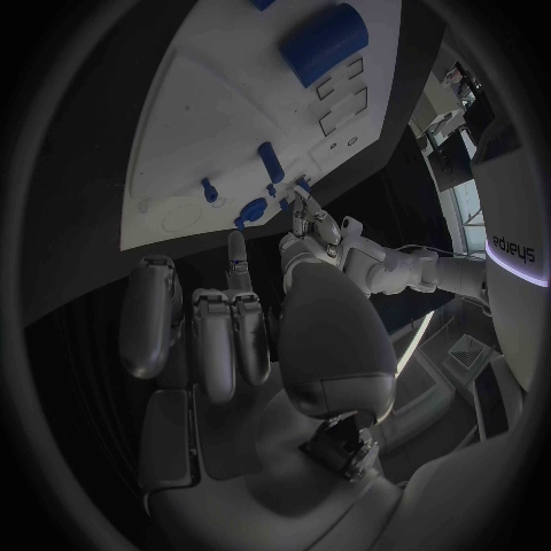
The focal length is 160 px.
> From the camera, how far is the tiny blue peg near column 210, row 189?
142 millimeters
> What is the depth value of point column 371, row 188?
1052 millimeters
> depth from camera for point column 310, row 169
280 millimeters
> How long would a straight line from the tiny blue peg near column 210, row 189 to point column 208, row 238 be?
220 millimeters
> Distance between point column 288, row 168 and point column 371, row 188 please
1220 millimeters
